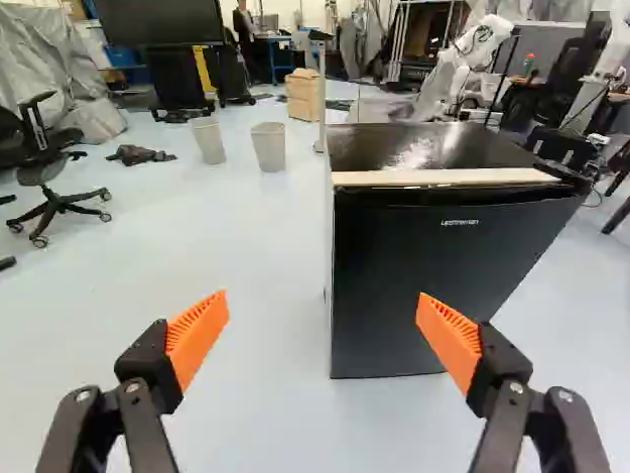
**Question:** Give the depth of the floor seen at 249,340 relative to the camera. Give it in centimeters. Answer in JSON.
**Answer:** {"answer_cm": 98.9}

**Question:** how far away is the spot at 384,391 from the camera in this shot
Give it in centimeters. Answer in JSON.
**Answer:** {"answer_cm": 81.8}

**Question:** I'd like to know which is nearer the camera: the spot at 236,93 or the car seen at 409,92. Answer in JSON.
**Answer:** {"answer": null}

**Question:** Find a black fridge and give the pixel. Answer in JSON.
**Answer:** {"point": [448, 286]}

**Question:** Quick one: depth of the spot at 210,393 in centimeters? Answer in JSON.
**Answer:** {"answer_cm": 83.4}

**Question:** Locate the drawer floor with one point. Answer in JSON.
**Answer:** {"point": null}

